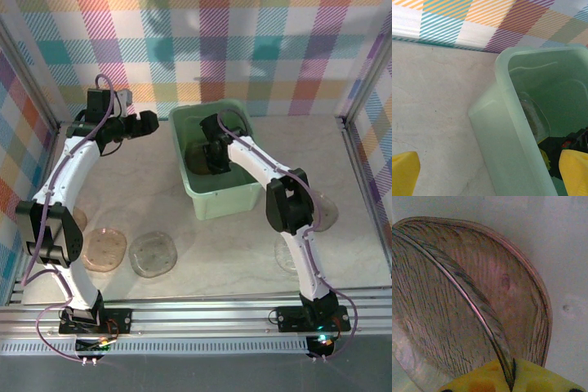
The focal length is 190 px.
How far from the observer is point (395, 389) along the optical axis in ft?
0.596

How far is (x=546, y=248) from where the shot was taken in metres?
0.111

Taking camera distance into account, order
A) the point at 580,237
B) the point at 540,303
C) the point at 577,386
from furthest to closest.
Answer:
1. the point at 540,303
2. the point at 580,237
3. the point at 577,386

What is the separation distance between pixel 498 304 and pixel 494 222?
5.5 cm

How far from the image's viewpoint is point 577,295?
113 millimetres

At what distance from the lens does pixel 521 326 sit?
0.133 m

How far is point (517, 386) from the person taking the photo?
6.3 cm

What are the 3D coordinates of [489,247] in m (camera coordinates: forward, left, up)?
(0.120, 0.000, 0.030)

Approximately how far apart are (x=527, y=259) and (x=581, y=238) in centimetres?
3.3

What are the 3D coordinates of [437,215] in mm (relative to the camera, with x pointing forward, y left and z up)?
(142, 38, 57)

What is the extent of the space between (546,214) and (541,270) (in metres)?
0.033

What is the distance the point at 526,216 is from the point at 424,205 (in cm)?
8.0

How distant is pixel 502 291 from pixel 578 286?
0.050m

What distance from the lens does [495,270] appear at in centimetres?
12.6

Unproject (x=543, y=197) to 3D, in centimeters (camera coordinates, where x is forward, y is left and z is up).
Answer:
(10.1, -2.9, 5.3)

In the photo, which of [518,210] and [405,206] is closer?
[518,210]

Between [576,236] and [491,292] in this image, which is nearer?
[576,236]

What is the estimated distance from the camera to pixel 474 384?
7.0cm

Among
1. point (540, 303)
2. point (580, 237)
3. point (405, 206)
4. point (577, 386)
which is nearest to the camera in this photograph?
point (577, 386)

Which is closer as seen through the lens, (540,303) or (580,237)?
(580,237)

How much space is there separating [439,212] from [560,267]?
0.308 feet

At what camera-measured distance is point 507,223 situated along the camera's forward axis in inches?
4.61

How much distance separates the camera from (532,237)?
11.3 centimetres
